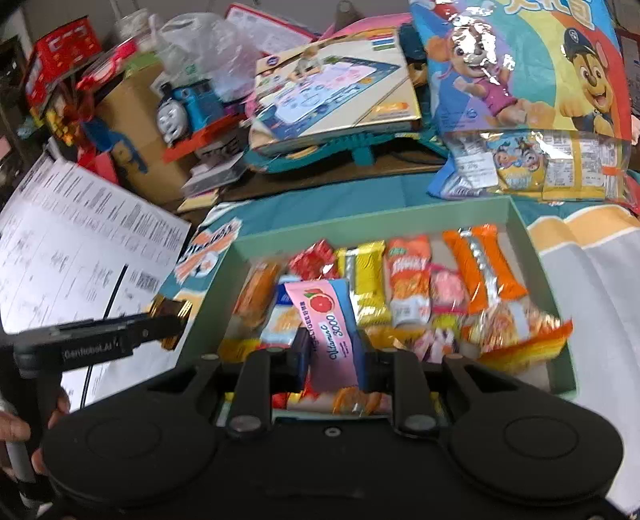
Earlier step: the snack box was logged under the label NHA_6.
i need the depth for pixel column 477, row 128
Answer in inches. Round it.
14in
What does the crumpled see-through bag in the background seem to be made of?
Clear plastic
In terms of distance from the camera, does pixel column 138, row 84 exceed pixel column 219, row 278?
yes
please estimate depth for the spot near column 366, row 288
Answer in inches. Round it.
13in
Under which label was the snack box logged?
NHA_6
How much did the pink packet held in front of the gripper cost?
The photo can't tell us what the packet cost.
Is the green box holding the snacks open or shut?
The green box is open, with its contents showing.
